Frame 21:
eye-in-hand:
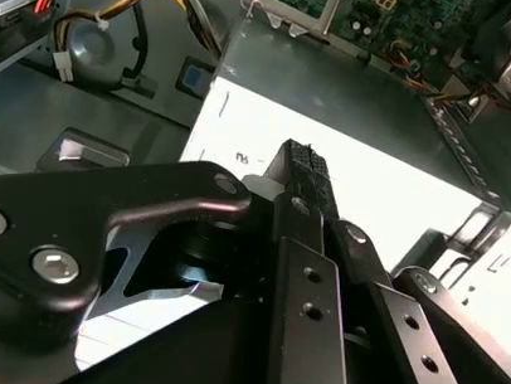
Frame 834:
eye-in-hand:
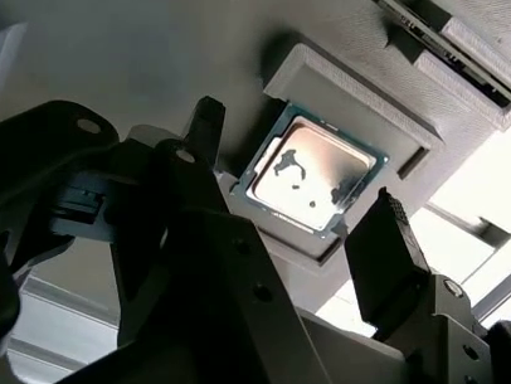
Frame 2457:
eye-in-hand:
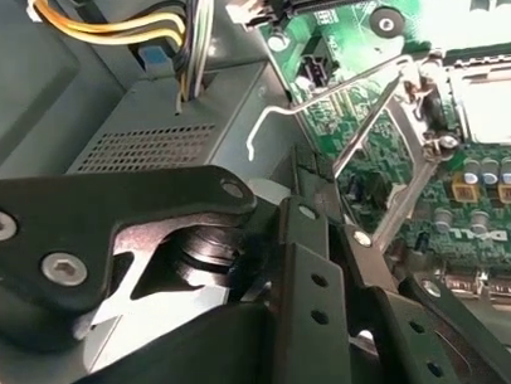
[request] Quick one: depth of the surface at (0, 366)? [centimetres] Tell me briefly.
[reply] Approximately 6.7cm.
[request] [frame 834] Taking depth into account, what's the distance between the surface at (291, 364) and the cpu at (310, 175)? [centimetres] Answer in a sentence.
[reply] I get 9.5cm.
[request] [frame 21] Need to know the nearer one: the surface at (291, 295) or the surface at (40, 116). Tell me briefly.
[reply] The surface at (291, 295), I think.
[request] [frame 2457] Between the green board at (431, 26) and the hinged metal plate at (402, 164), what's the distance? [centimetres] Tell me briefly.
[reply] ~7.2cm
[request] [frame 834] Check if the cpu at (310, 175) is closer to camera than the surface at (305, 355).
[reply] No.
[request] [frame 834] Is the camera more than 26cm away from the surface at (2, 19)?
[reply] No.
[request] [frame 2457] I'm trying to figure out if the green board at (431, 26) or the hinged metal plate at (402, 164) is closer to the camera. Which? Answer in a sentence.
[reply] The green board is nearer.
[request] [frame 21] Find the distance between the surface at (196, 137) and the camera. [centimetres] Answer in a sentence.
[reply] The depth is 21.1cm.
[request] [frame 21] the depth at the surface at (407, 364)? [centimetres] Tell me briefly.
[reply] Maybe 7.9cm.
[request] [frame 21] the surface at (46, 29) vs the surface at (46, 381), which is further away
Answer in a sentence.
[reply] That would be the surface at (46, 29).
